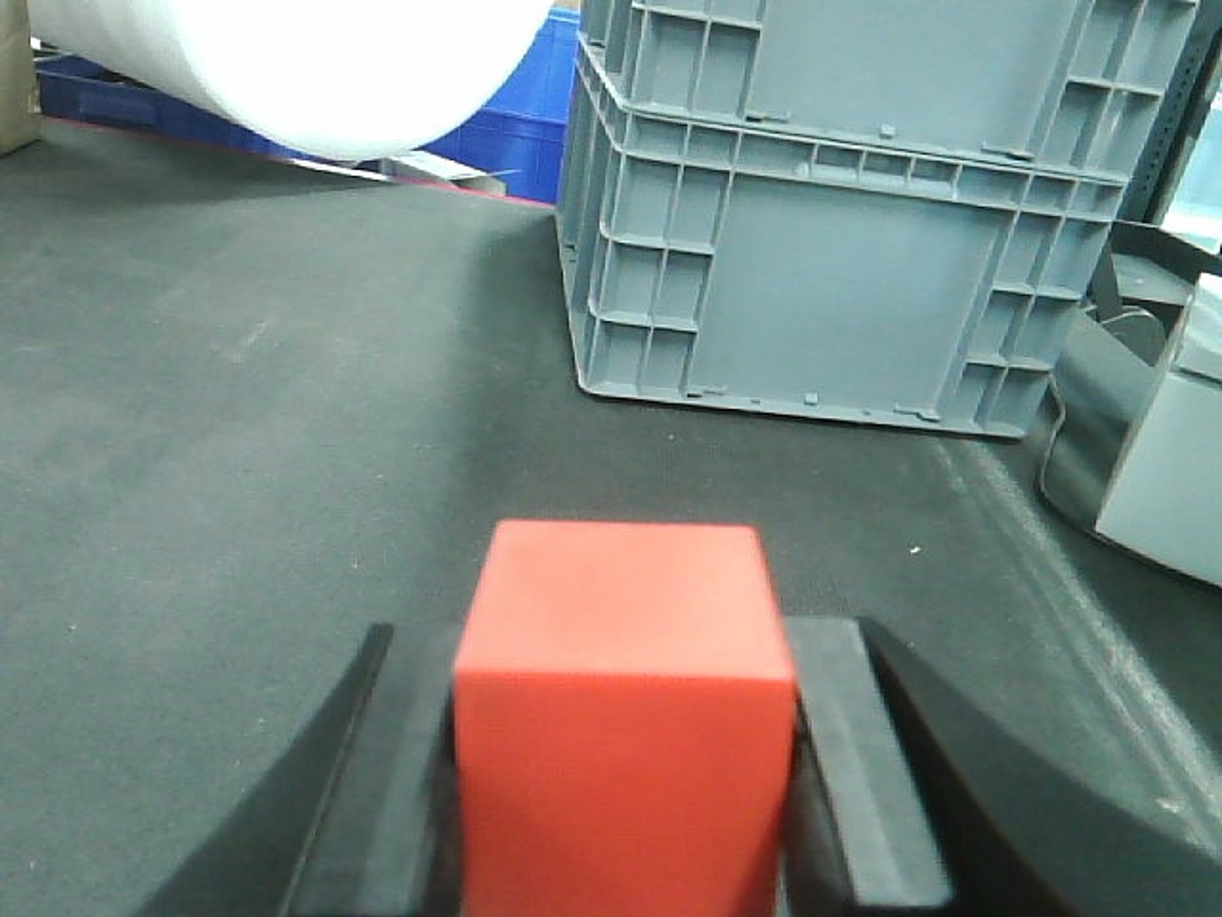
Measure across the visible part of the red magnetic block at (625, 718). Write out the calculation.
True span ≈ 3.2 cm
Endpoints: (453, 718), (795, 718)
Apparent span = 795 - 453 = 342 px
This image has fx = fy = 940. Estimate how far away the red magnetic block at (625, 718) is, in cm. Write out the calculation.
Depth = focal length * true span / apparent span = 940 * 3.2 / 342 = 8.8 cm
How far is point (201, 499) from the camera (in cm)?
56.8
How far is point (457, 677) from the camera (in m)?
0.089
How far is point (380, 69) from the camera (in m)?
1.147
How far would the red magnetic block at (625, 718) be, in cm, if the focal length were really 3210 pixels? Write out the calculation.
Depth = focal length * true span / apparent span = 3210 * 3.2 / 342 = 30.0 cm
